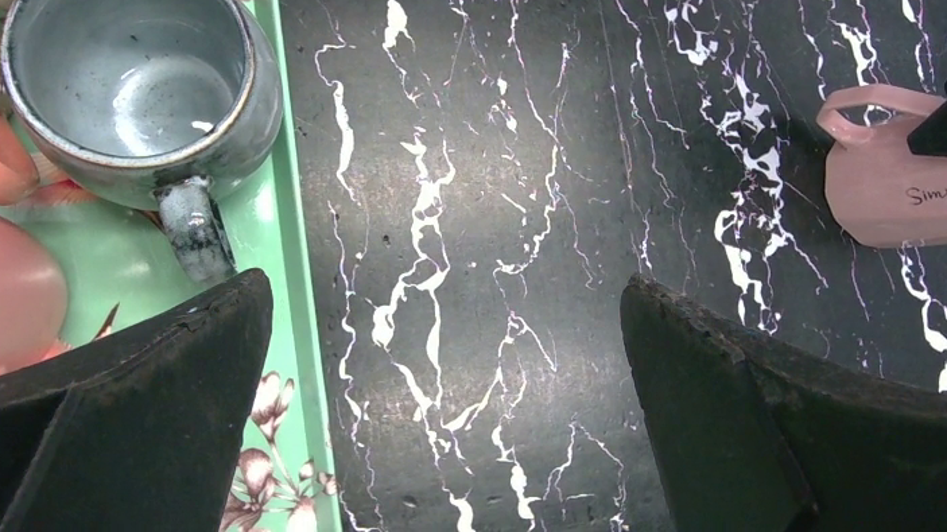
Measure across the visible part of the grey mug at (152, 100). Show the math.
Real size ~ 8.7 cm
Opposite edges: (82, 185), (237, 0)
Apparent size = sqrt((237 - 82)**2 + (185 - 0)**2) = 241 px
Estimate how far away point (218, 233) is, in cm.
21.2
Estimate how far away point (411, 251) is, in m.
0.307
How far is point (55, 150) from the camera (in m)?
0.191
